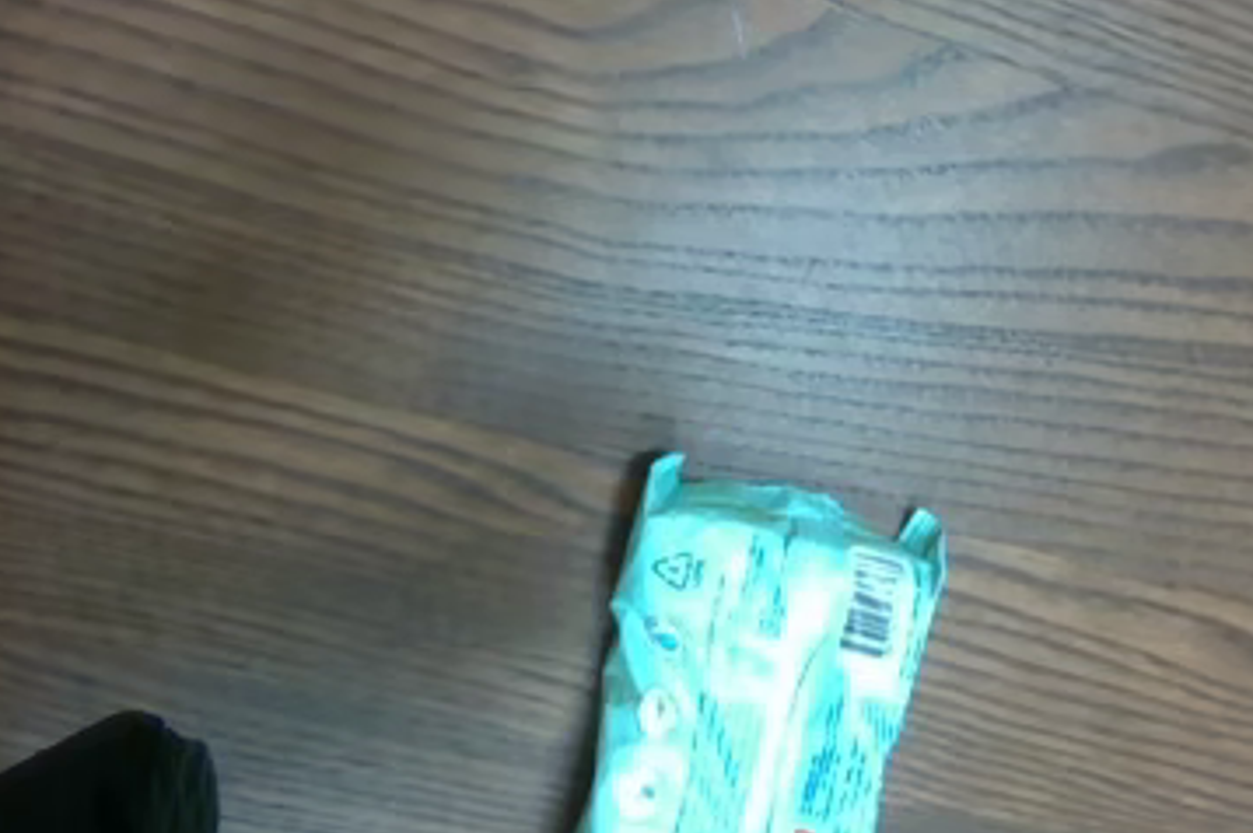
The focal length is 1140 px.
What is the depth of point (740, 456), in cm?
28.7
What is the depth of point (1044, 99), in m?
0.292
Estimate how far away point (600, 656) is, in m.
0.284
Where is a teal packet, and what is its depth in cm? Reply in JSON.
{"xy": [775, 603], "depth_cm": 26.8}
